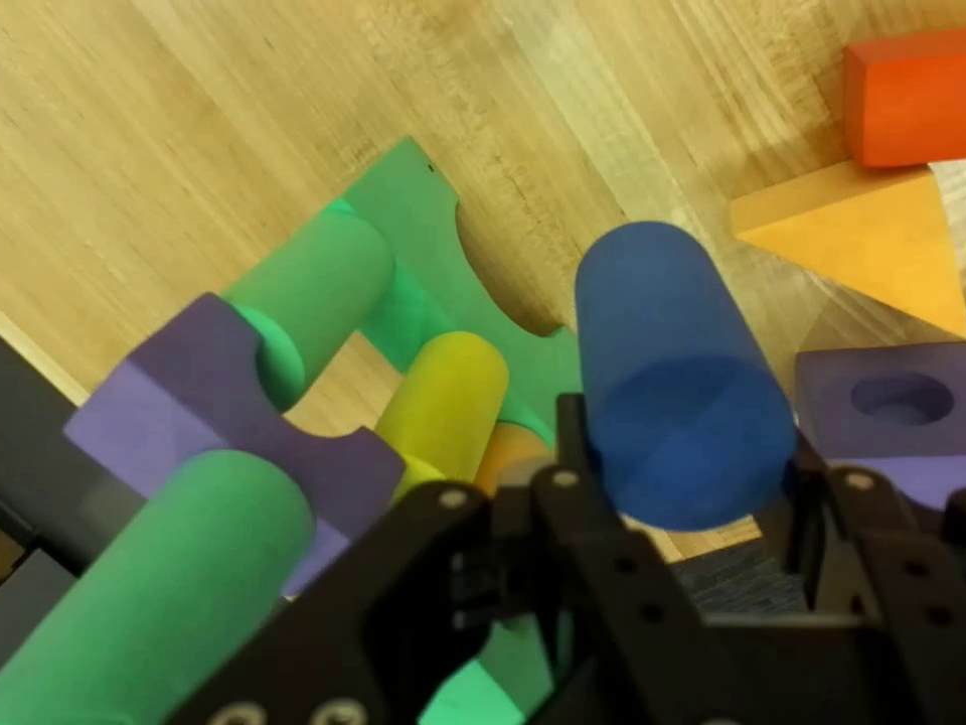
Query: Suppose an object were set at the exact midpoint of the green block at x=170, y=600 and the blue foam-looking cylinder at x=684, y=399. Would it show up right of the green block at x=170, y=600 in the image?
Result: yes
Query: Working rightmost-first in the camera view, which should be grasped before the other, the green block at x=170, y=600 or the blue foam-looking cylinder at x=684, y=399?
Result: the blue foam-looking cylinder
